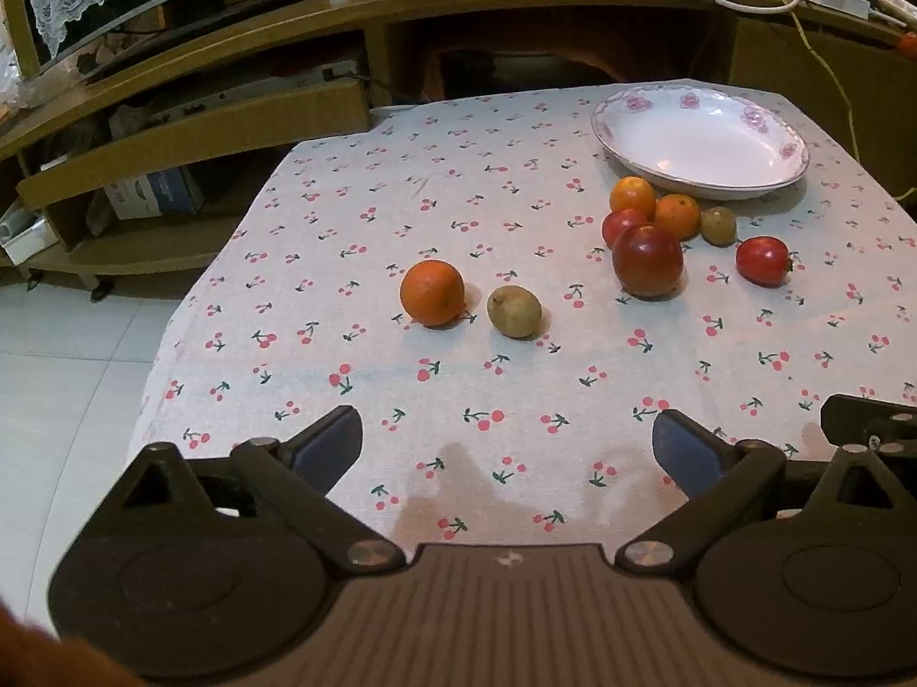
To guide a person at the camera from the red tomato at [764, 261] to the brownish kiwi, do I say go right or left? left
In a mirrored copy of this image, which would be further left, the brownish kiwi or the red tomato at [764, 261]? the red tomato
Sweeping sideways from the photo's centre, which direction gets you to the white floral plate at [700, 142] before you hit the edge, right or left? right
